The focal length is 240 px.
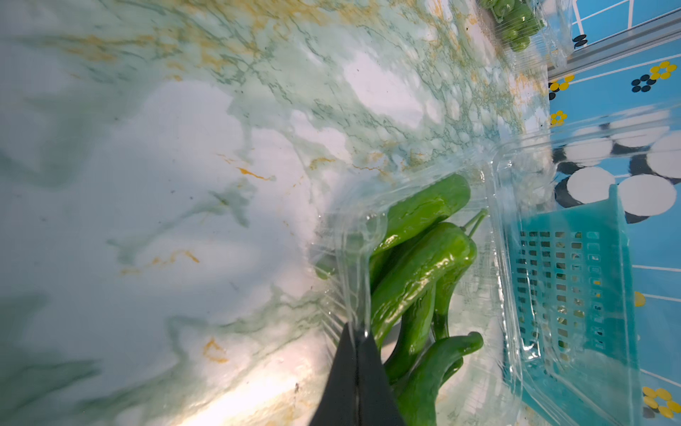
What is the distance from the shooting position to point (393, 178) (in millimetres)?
178

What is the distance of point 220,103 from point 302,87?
45 mm

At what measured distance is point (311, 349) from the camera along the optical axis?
0.129 meters

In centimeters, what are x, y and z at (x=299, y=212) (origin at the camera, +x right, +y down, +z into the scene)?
(-2.8, 0.6, 12.8)

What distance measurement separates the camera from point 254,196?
0.114 metres

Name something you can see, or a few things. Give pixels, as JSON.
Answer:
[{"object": "clear container", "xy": [496, 192]}]

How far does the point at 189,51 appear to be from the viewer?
0.100 meters

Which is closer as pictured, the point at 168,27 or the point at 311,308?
the point at 168,27

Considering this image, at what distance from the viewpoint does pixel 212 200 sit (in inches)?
4.05

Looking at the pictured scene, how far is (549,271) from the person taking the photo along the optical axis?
0.860ft

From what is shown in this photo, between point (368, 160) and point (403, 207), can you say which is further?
point (368, 160)

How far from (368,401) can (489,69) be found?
0.366 metres

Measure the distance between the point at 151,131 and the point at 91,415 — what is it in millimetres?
92

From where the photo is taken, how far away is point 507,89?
0.349m

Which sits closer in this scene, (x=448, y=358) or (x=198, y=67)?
(x=198, y=67)

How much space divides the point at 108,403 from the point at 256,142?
10.4 cm

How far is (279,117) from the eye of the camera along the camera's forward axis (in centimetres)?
12.4

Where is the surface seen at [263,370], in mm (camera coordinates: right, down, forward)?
(-42, 76, 113)
